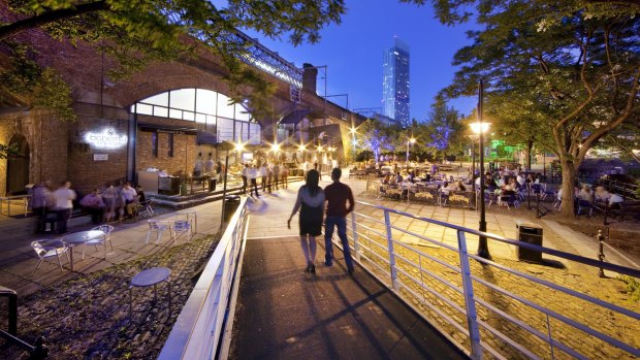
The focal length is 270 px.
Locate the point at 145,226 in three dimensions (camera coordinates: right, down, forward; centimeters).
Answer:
(-609, 162, 955)

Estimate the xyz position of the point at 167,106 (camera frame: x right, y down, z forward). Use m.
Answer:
(-9.08, -4.37, 16.36)

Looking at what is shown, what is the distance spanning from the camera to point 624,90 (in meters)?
9.41

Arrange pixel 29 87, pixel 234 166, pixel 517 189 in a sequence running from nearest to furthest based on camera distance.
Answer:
1. pixel 29 87
2. pixel 517 189
3. pixel 234 166

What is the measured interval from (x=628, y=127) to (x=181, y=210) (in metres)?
18.8

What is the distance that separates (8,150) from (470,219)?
13444 mm

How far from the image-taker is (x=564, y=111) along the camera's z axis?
1047 cm

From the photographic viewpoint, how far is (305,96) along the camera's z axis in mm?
31625

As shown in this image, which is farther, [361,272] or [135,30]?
[361,272]

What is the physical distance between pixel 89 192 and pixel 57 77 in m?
6.69

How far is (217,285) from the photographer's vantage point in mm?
2219

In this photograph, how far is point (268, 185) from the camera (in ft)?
53.7

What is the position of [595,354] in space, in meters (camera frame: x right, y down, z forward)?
(3.68, 2.33, 3.67)

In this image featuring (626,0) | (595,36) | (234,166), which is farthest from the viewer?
(234,166)

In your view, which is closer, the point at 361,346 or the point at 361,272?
the point at 361,346

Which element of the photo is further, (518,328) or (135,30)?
(518,328)

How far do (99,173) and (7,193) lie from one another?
17.7 ft

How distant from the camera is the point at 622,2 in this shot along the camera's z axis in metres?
3.71

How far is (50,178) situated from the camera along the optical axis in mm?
11250

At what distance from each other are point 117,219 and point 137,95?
7443mm

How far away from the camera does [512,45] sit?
10.2 meters

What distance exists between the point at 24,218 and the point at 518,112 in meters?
19.5

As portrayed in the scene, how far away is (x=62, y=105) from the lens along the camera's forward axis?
697 cm
